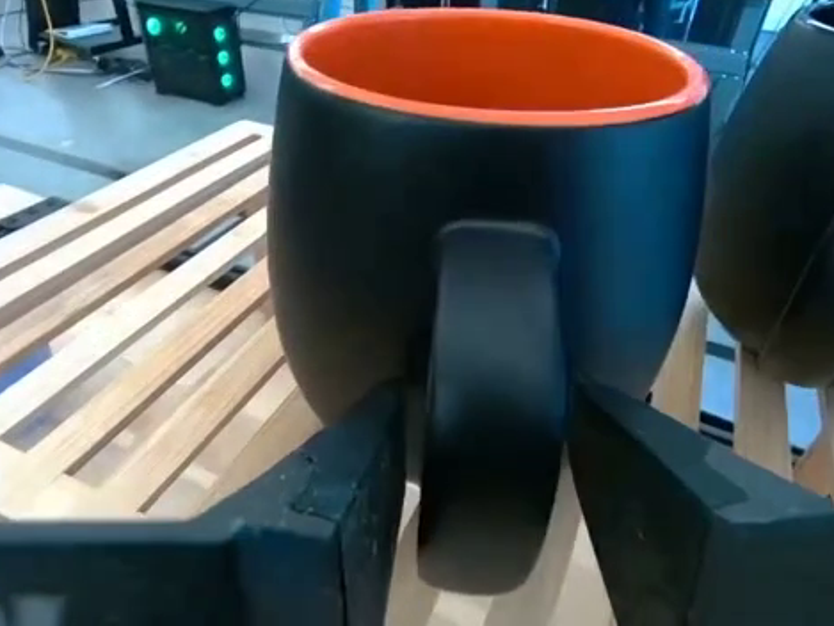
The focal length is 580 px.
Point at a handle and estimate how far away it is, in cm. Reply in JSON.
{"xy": [497, 367], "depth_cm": 8.3}
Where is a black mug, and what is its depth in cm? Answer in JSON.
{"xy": [493, 130], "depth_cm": 9.3}
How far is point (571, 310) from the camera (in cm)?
10.7
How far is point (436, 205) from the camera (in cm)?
9.9
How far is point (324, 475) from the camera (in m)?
0.067
